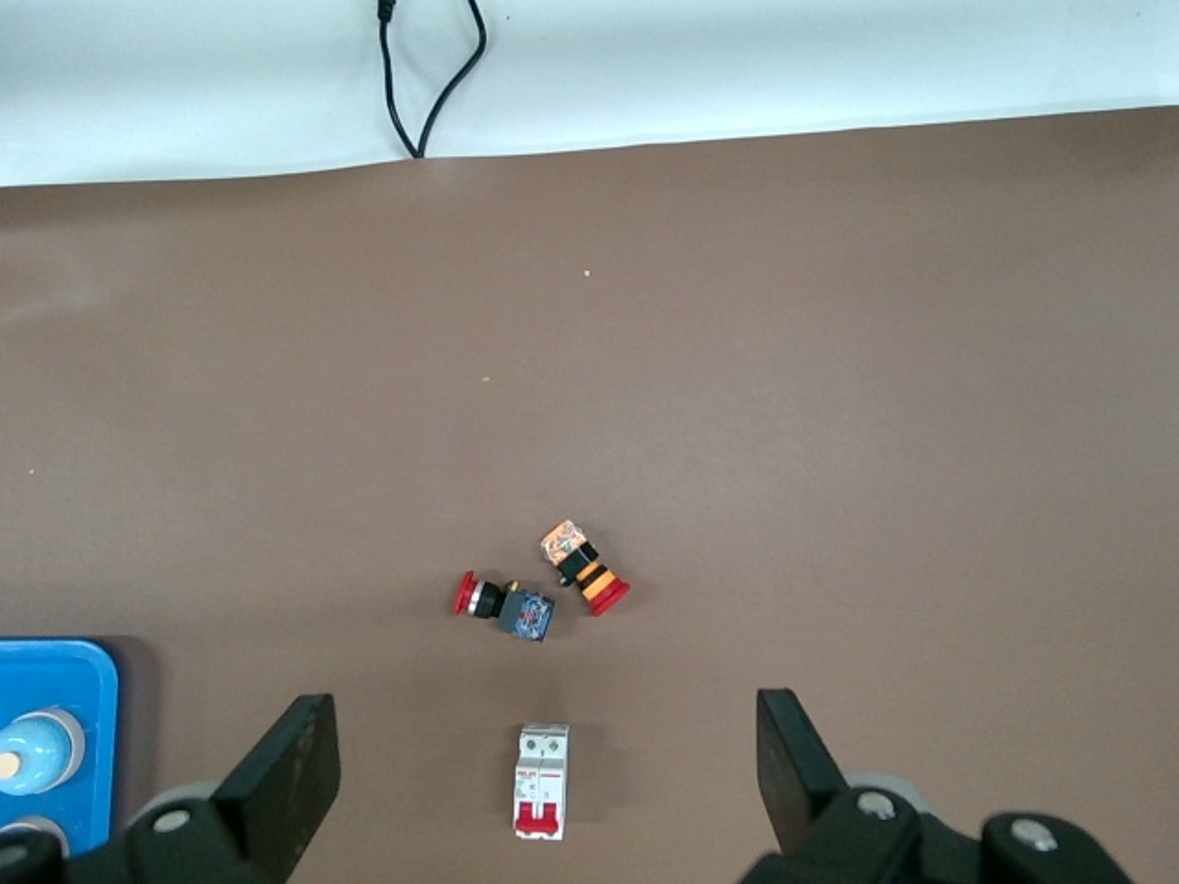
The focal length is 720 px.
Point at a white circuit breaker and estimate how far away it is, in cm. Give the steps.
Position in the image: (538, 814)
Edges: (517, 780), (564, 782)
Size in the image = √((564 - 517)² + (782 - 780)²) = 47 px
Real size ≈ 3.5 cm
Depth = focal length × real size / size in the image = 720 × 3.5 / 47 = 53.6 cm
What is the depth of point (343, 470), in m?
0.61
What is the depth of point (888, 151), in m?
0.63
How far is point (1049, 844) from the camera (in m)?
0.09
